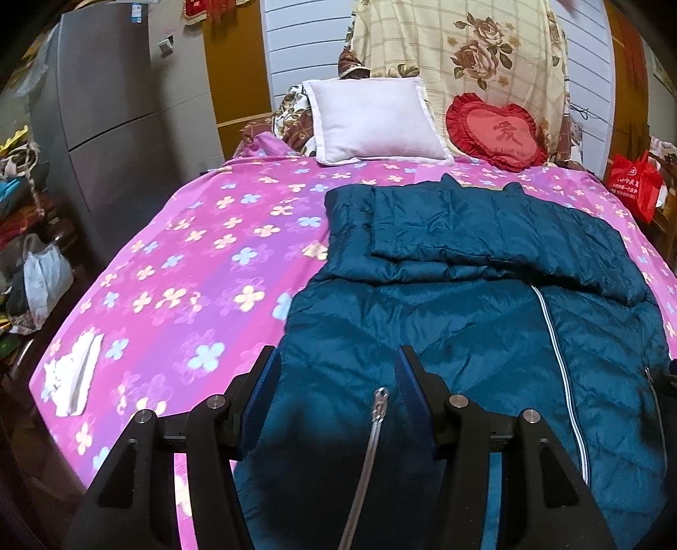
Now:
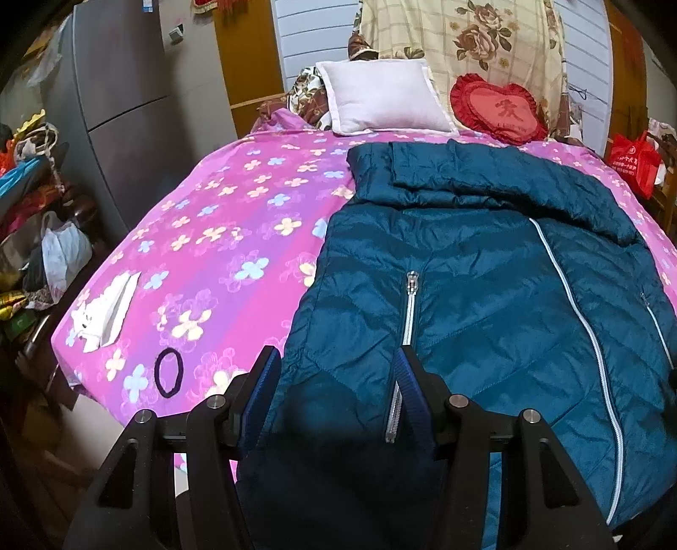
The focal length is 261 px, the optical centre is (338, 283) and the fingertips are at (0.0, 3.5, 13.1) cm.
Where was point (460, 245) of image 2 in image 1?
[447, 344]
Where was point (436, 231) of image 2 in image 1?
[418, 323]
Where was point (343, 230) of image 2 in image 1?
[304, 322]
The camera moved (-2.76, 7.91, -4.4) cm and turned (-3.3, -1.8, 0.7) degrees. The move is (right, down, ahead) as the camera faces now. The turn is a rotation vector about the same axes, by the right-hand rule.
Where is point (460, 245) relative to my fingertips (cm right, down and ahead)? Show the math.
In image 1: (447, 344)
Lens distortion: too large to triangulate
Depth ≈ 24.5 cm
Right of the camera ≈ 12.6 cm
Down from the camera ≈ -3.9 cm
From the fingertips = (right, down, depth) − fingertips = (12.6, -3.9, 24.5) − (0.0, 3.5, 13.1) = (12.6, -7.4, 11.4) cm
If I closed now, would that point be between the fingertips? no
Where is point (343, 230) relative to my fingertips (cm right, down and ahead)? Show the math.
In image 1: (304, 322)
Lens distortion: small
With the camera's turn undone = (304, 322) rotated by (3.3, 1.8, -0.7) degrees = (313, 307)
Shift in y = 307 − 230 = 77 px
Pixels from centre = 307 − 283 = 24 px
Depth = (focal length × move down − pixels from centre × move ahead) / shift = (261 × 7.91 − 24 × (-4.4)) / 77 = (2064.51 − (-105.6)) / 77 = 2170.11 / 77 = 28.2 cm
Right of the camera = (x − centre x) × depth / focal length = (343 − 338) × 28.2 / 261 = 0.5 cm
Down from the camera = (y − centre y) × depth / focal length = (230 − 283) × 28.2 / 261 = -5.7 cm
From the fingertips = (right, down, depth) − fingertips = (0.5, -5.7, 28.2) − (0.0, 3.5, 13.1) = (0.5, -9.2, 15.1) cm
If I closed now, would that point be between the fingertips? no
